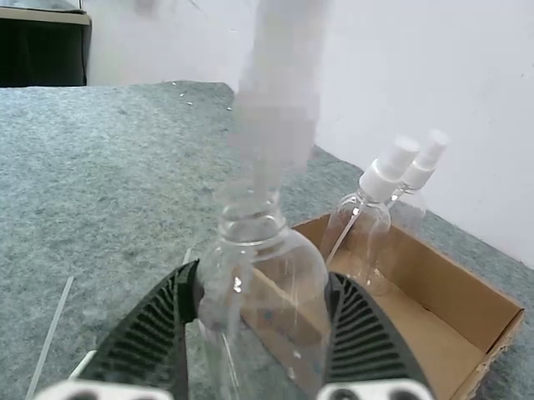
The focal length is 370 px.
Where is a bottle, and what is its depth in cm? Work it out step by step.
Position in the image: (264, 274)
Edge pixels: (204, 292), (325, 289)
Apparent size = sqrt((325 - 204)^2 + (292 - 289)^2) = 121 px
Actual size: about 4.0 cm
Distance = focal length * actual size / apparent size = 370 * 4.0 / 121 = 12.2 cm
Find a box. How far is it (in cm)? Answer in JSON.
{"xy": [455, 321], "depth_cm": 31.2}
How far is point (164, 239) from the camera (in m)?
0.34
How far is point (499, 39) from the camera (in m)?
0.40
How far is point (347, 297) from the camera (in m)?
0.11
